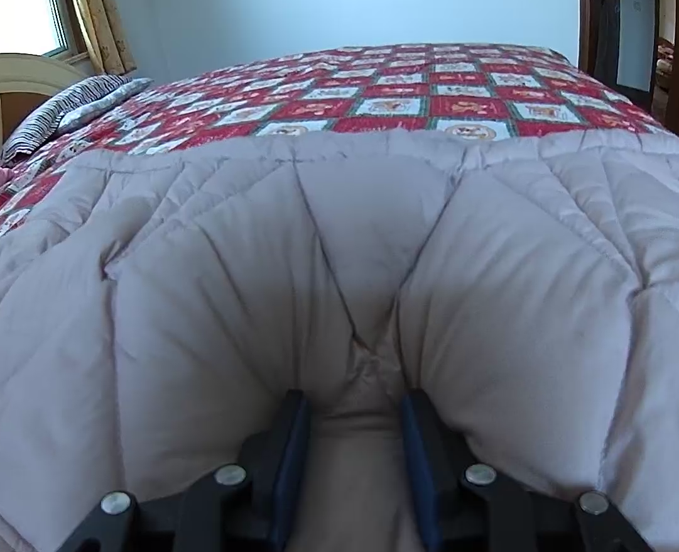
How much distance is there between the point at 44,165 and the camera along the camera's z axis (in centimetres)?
64.0

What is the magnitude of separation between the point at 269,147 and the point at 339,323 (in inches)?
4.50

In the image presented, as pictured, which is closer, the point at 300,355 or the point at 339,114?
the point at 300,355

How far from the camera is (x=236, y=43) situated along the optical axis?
1.892 metres

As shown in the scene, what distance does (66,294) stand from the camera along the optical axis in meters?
0.124

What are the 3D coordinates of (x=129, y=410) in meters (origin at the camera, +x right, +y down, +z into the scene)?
(-0.064, 0.039, 0.098)

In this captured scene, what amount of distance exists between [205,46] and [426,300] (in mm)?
2421

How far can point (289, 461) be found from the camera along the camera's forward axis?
0.079m

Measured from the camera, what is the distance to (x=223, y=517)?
0.059 m

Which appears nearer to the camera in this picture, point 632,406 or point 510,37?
point 632,406

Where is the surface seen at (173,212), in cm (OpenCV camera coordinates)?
(-7.5, -3.0, 16.1)

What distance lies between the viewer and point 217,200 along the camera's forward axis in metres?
0.163

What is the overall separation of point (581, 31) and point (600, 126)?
6.194 feet

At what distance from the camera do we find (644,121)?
39.2 centimetres

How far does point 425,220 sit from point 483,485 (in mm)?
103

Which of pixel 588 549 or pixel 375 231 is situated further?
pixel 375 231

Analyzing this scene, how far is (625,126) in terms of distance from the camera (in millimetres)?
362

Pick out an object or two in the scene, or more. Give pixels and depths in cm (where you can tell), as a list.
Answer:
- striped pillow [46, 117]
- large beige padded quilt [583, 268]: 11.3 cm
